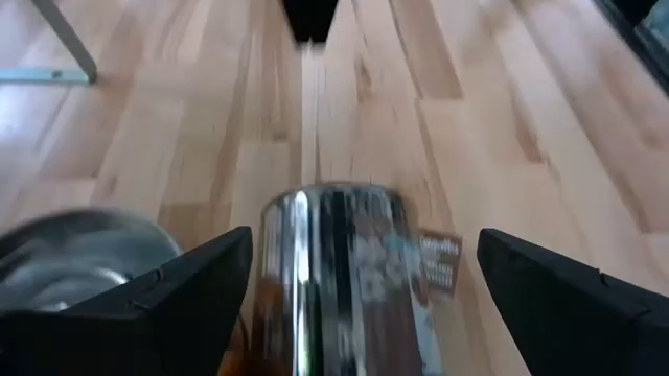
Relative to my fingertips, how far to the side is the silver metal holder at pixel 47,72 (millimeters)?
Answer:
About 241 mm to the left, I think.
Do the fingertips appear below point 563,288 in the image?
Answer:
No.
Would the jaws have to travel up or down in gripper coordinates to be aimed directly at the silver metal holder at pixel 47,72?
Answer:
It's up.
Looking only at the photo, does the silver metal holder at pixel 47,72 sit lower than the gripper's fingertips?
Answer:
No.
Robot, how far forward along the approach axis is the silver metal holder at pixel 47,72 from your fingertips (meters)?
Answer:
Roughly 0.185 m.
